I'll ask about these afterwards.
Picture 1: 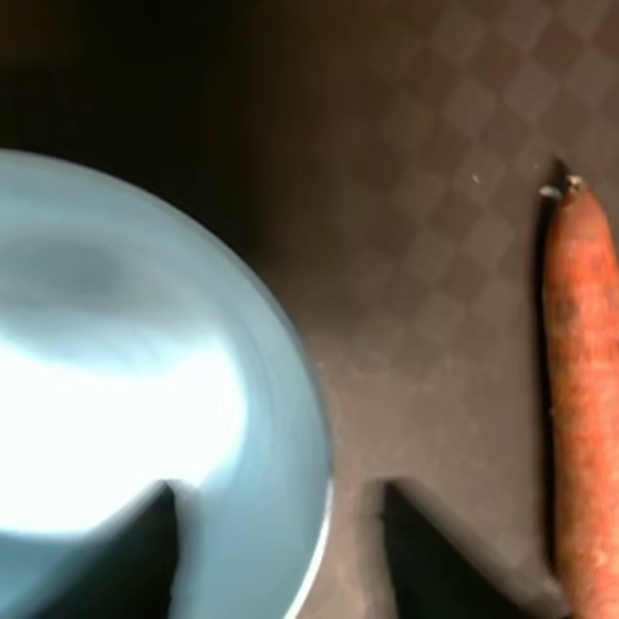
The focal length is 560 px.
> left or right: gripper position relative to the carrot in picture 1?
left
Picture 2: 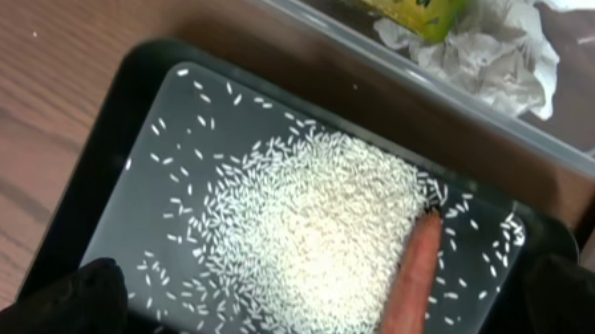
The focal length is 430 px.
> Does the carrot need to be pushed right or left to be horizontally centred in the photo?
left
